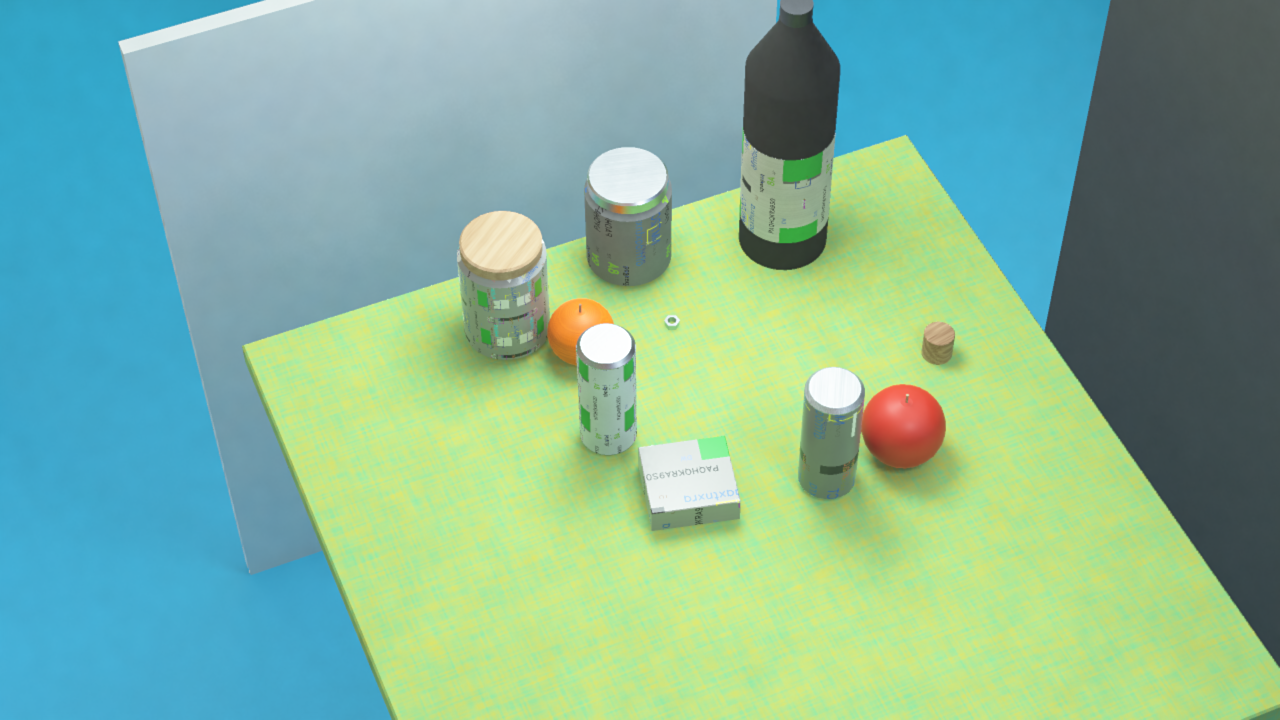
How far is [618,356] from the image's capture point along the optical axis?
6.719 feet

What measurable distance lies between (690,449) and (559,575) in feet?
0.56

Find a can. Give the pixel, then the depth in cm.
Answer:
(830,432), 203.1 cm

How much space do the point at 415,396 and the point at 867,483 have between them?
1.421 ft

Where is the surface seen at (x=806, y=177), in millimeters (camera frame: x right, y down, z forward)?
(157, -172, 2191)

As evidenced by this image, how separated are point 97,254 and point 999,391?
1.70m

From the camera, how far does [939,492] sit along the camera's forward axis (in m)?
2.12

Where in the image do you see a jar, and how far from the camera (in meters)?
(503, 285), 2.131 meters

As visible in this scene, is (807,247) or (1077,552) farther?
(807,247)

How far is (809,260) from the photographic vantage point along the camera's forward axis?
7.513 ft

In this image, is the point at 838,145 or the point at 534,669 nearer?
the point at 534,669

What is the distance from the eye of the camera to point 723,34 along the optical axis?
2.68m

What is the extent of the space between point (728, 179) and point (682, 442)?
2.666 ft

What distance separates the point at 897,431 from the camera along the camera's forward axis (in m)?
2.08

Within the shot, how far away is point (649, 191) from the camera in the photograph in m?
2.19

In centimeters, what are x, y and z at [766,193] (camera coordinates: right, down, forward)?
(12.1, -15.9, 221.2)

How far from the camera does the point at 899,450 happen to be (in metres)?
2.09

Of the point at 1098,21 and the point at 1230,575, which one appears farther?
the point at 1098,21

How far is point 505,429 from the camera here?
7.108 ft
